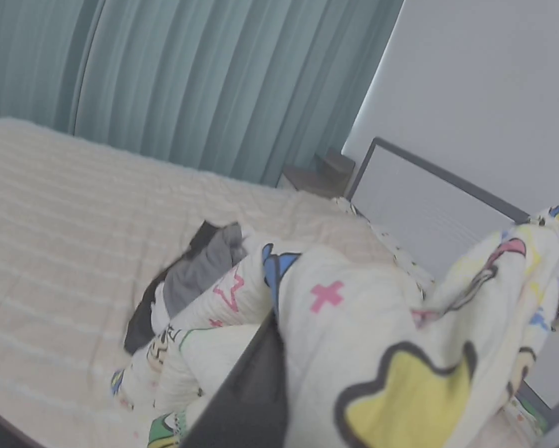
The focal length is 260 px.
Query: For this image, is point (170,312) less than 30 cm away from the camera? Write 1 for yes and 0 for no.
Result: 0
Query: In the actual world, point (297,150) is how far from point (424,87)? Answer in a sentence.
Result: The 3D distance between point (297,150) and point (424,87) comes to 91.5 cm.
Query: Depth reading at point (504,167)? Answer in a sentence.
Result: In camera coordinates, point (504,167) has a depth of 73.2 cm.
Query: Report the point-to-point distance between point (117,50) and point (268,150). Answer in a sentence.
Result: The straight-line distance between point (117,50) and point (268,150) is 106.9 cm.
